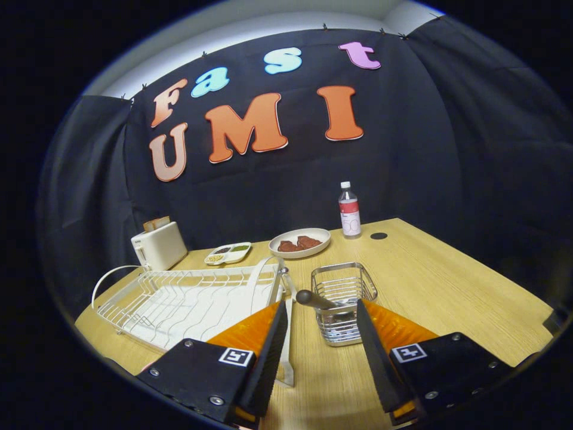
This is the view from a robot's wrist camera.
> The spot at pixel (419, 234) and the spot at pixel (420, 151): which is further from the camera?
Given the spot at pixel (419, 234) and the spot at pixel (420, 151), the farther one from the lens is the spot at pixel (420, 151).
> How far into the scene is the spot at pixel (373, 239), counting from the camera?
From the lens, the spot at pixel (373, 239) is about 52.4 centimeters away.
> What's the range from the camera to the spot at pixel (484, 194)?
Looking through the camera, the spot at pixel (484, 194) is about 60.3 centimeters away.
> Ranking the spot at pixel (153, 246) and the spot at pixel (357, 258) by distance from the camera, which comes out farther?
Of the pair the spot at pixel (153, 246) and the spot at pixel (357, 258), the one farther out is the spot at pixel (153, 246).
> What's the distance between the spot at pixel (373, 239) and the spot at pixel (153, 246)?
Going straight from the spot at pixel (373, 239) to the spot at pixel (153, 246) covers 70.7 centimeters.
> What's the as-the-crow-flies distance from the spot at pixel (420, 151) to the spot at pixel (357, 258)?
Between the spot at pixel (420, 151) and the spot at pixel (357, 258), the distance is 62.0 centimeters.
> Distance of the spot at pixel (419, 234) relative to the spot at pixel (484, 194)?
Between the spot at pixel (484, 194) and the spot at pixel (419, 234), the distance is 64.9 centimeters.
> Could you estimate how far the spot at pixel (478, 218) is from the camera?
The camera is separated from the spot at pixel (478, 218) by 63.6 centimeters.
